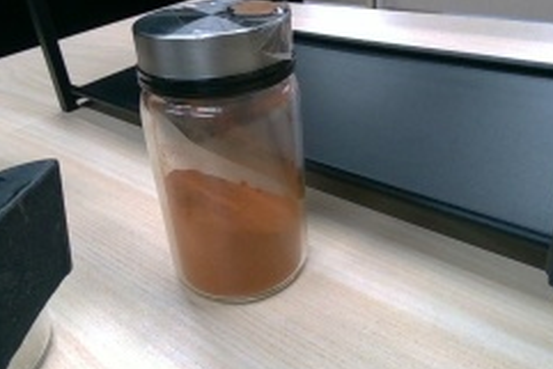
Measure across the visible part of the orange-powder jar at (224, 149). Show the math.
Real size ≈ 6.2 cm
Edge pixels: (151, 156), (302, 143)
Apparent size = √((302 - 151)² + (156 - 143)²) = 152 px
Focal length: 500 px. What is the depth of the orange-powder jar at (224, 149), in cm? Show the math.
Depth = focal length × real size / apparent size = 500 × 6.2 / 152 = 20.4 cm
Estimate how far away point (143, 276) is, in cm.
23.6
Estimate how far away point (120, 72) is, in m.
0.472
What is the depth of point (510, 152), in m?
0.297
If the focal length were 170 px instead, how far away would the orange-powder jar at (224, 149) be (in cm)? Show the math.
Depth = focal length × real size / apparent size = 170 × 6.2 / 152 = 6.9 cm
